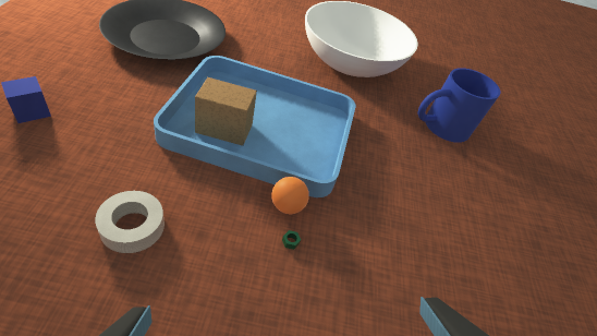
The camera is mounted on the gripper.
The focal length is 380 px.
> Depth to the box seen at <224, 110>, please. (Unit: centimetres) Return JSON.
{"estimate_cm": 42.8}
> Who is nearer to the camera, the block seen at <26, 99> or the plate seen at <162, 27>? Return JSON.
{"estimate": "block"}
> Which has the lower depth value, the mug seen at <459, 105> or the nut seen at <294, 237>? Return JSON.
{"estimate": "nut"}
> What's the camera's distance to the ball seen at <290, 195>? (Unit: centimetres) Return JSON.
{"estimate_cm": 38.3}
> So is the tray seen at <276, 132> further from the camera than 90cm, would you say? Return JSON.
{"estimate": false}
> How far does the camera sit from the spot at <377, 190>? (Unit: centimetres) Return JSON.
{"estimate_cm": 46.0}
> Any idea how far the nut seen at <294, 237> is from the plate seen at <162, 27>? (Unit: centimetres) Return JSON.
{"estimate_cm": 42.6}
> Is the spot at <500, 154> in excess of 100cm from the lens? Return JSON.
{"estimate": false}
